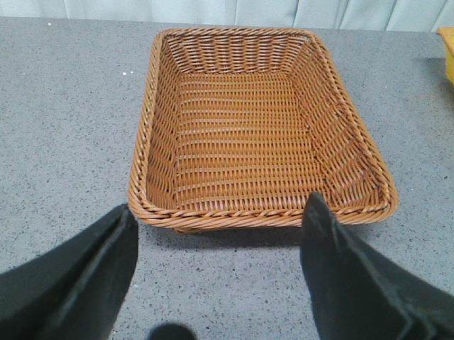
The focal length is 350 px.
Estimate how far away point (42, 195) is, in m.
0.38
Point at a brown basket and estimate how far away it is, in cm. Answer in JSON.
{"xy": [251, 125], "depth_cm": 45.4}
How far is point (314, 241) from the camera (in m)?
0.10
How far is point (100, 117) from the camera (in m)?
0.47
